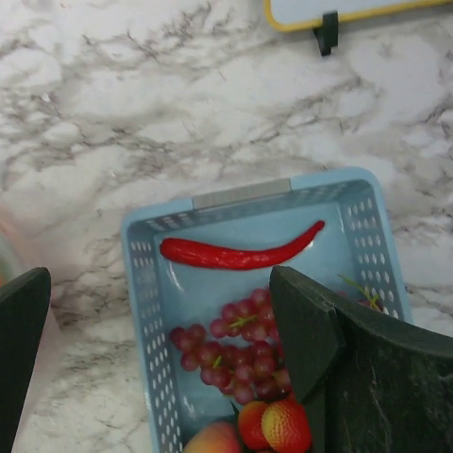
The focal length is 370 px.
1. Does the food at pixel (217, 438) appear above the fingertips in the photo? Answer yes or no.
No.
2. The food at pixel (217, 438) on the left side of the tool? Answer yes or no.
No.
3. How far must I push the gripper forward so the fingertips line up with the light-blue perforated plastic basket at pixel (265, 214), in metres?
0.166 metres.
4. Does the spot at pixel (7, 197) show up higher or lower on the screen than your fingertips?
Higher.
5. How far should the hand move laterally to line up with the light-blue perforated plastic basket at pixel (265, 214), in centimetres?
Right: 9.9 centimetres.
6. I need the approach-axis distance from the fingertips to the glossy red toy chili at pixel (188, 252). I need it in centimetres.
13.0 centimetres.
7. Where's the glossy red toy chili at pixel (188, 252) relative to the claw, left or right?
Right.
